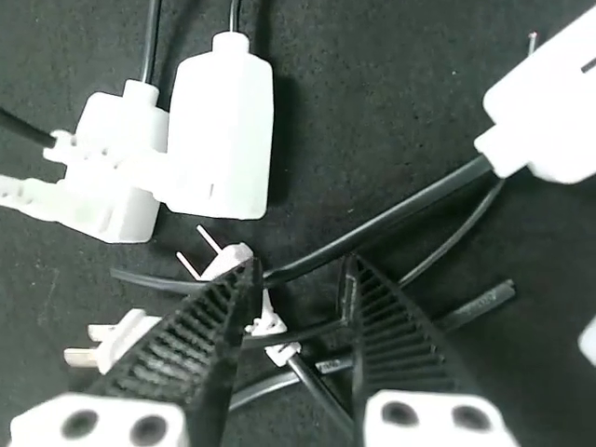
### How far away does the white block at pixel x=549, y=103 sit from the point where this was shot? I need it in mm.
93 mm.

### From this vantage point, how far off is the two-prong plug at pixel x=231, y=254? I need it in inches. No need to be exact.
5 in.

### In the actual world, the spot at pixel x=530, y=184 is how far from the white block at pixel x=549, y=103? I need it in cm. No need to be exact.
3 cm.

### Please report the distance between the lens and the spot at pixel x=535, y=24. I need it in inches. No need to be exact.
4 in.

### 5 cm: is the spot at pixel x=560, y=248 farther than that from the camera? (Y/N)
Y.

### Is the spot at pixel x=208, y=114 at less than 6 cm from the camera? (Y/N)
N.

